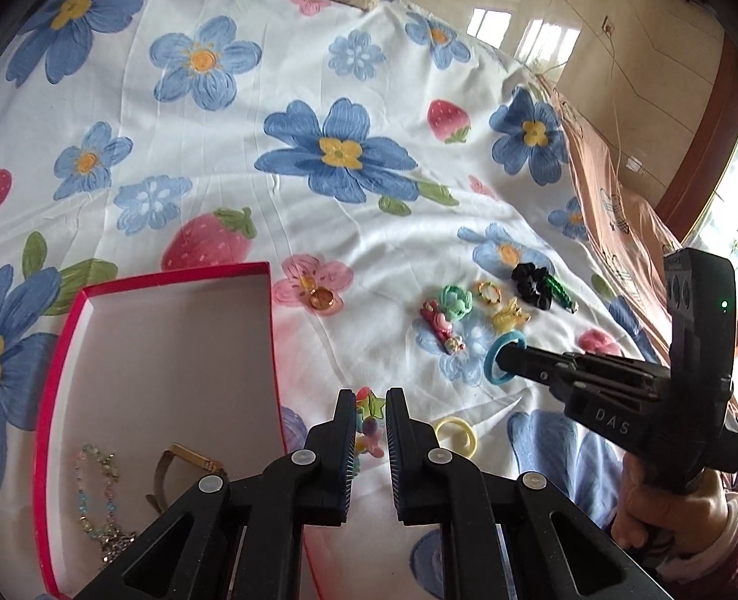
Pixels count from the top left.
Question: Depth reading at the surface at <257, 90>? Tell me briefly.
Answer: The surface at <257, 90> sits about 0.387 m away.

Question: How far back from the lens is the surface at <450, 426>? Tell me briefly.
Answer: It's 0.219 m away.

Question: Compare the surface at <122, 417> with the surface at <163, 209>: which one is closer to the camera? Tell me briefly.
Answer: It's the surface at <122, 417>.

Question: Please determine how far apart the surface at <163, 209> and the surface at <257, 90> are. Tell me briefly.
Answer: About 0.245 m.

